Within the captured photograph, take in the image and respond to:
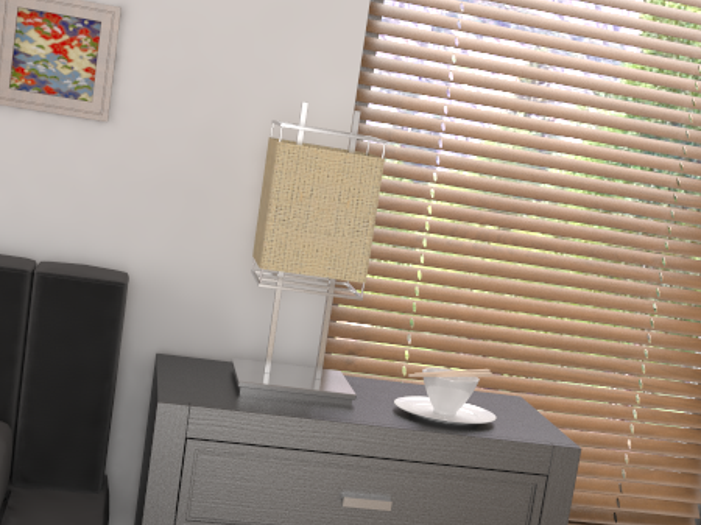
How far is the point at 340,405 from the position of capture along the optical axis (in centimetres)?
234

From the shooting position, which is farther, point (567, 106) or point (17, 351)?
point (567, 106)

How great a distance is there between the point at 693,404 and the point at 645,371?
148 mm

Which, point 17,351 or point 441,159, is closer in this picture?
point 17,351

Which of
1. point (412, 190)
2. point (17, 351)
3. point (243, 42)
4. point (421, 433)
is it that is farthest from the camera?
point (412, 190)

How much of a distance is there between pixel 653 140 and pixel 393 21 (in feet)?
2.02

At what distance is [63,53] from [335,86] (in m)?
0.48

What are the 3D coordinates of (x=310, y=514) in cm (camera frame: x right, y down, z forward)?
(-6, 41, 223)

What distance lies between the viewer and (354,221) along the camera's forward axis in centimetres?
232

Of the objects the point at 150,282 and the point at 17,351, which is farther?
the point at 150,282

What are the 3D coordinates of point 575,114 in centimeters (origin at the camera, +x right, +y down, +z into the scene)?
(48, -32, 295)

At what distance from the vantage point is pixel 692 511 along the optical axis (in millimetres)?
3101

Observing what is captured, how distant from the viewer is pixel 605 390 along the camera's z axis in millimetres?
3047

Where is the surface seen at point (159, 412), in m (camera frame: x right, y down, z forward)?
(-0.29, 0.23, 2.17)

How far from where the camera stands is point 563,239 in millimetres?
3039

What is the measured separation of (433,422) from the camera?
7.58ft

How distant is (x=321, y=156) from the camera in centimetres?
230

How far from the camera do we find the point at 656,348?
10.0 feet

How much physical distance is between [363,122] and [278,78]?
1.28 ft

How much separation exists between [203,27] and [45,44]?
0.27m

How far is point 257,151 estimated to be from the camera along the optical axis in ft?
8.49

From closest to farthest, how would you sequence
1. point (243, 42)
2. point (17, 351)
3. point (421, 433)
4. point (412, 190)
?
point (421, 433)
point (17, 351)
point (243, 42)
point (412, 190)

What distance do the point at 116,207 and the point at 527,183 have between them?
93 centimetres
